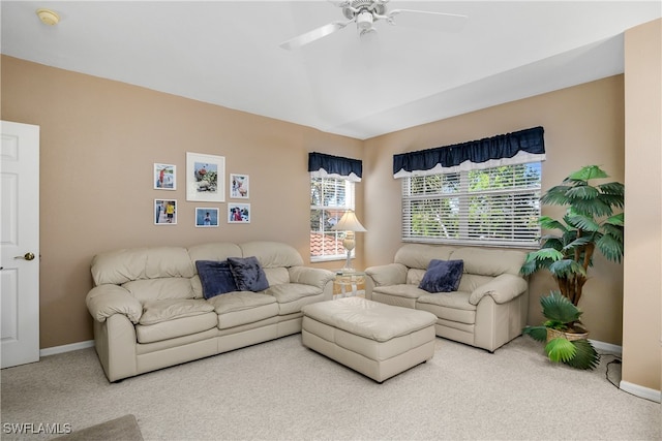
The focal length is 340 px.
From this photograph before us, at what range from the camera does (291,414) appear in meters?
2.21

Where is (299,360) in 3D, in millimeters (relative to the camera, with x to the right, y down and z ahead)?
(-283, 1263, 3057)

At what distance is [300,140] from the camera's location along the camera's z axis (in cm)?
506

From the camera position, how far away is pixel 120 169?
3.58 metres

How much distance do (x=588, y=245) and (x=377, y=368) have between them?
2227mm

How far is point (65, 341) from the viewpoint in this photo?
3.29m

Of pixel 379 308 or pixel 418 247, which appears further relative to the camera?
pixel 418 247

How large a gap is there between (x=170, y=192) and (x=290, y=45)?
2446mm

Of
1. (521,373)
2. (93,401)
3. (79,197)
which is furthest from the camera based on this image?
(79,197)

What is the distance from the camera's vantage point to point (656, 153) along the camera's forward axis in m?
2.39

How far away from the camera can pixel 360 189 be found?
5.82 metres

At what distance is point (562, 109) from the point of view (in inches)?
144

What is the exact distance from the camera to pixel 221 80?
3.62m

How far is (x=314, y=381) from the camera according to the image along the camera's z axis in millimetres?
2658

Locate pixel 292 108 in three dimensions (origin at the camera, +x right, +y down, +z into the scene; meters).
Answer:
(-0.51, -1.46, 4.44)

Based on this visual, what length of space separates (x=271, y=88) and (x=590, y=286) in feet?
13.0

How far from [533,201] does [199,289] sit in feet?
12.6

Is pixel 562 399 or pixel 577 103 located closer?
pixel 562 399

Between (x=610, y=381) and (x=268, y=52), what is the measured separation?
403 cm

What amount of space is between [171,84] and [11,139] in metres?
1.47

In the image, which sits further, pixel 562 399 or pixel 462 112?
pixel 462 112

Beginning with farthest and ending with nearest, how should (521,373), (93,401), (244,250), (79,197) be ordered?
(244,250) > (79,197) > (521,373) > (93,401)

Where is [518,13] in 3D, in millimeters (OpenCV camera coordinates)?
(1464, -1614, 2656)
